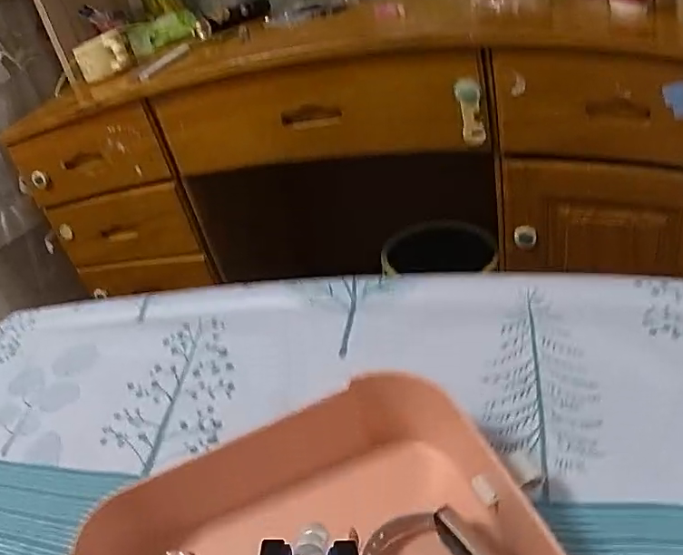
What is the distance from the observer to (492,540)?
205 millimetres

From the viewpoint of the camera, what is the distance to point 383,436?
0.26 meters

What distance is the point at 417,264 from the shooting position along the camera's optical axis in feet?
3.67

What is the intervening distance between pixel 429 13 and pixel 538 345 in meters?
0.67

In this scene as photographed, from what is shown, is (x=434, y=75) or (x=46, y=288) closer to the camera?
(x=434, y=75)

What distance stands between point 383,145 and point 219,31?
0.48m

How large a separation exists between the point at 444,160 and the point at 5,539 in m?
0.73

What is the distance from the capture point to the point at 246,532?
236 mm

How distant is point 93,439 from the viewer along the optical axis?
30.6cm

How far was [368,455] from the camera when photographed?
25.8cm

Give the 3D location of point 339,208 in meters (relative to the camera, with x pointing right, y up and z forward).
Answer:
(-0.002, 0.137, 1.092)

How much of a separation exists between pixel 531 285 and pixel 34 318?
0.40 meters

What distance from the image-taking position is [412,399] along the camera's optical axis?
239 mm

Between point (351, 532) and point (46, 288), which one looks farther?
point (46, 288)

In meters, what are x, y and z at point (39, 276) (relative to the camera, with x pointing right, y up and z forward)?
(-0.651, 0.035, 1.095)

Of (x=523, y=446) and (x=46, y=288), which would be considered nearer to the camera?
(x=523, y=446)

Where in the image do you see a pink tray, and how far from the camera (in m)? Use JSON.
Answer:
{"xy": [244, 501], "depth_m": 0.244}

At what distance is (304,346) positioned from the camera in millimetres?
334
